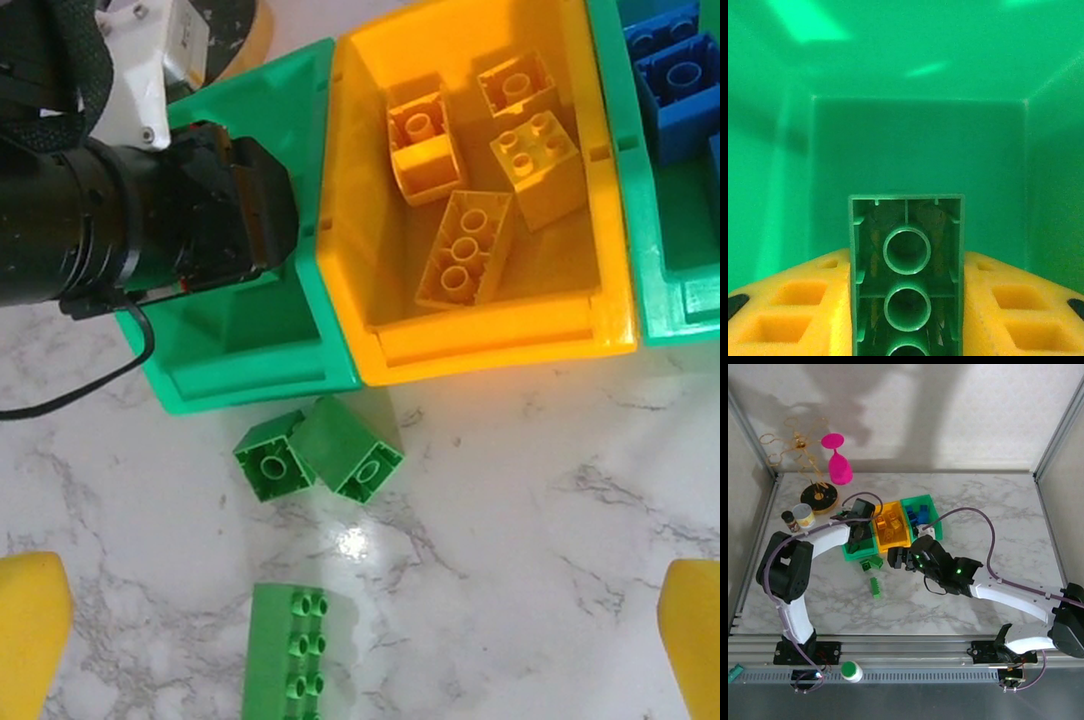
**Question:** If the hand keeps moving straight where it points, how far until the fingertips are level with the yellow bin at 484,346 (inches)? Round it. Tell me briefly.
**Answer:** Roughly 6 inches.

**Question:** do i go right to grab the yellow bin at 484,346? Yes or no?
**Answer:** Yes

